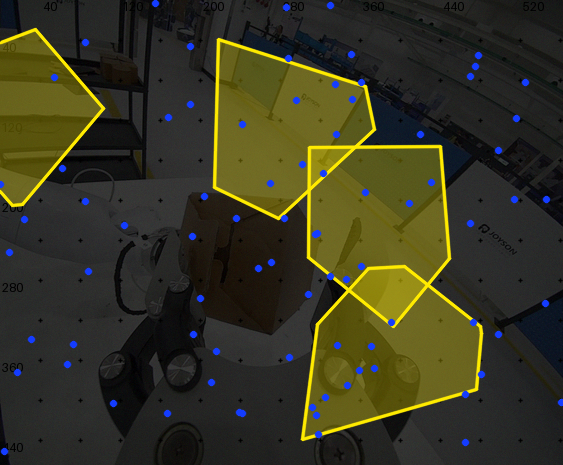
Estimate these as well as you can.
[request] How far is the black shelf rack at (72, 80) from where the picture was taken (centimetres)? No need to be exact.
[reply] roughly 89 cm
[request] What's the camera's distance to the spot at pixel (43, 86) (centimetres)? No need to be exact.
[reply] roughly 191 cm
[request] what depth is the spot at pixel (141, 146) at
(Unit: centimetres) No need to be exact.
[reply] roughly 120 cm
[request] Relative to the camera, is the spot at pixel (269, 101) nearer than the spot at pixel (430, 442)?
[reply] no
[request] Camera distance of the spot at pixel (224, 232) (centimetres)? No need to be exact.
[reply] roughly 14 cm
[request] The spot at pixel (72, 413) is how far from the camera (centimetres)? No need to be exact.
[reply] roughly 27 cm
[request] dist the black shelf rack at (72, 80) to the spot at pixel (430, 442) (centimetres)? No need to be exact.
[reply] roughly 251 cm
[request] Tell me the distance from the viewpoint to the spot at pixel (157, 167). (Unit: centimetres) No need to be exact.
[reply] roughly 163 cm
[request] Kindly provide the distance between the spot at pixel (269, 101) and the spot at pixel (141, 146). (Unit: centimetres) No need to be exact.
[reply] roughly 283 cm
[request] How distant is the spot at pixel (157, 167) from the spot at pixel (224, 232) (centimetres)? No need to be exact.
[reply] roughly 176 cm
